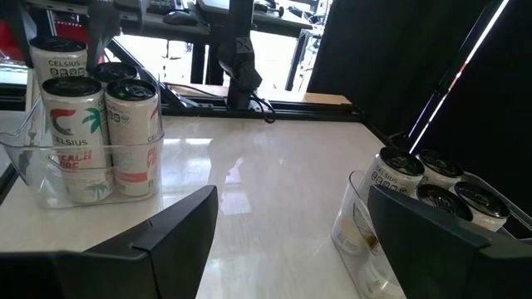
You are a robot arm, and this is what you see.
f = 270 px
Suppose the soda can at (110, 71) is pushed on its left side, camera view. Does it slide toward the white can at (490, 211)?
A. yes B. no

A

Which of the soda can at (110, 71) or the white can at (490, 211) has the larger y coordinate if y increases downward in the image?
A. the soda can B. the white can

B

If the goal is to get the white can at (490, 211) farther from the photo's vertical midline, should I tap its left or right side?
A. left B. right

A

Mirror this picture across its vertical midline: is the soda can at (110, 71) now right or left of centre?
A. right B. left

A

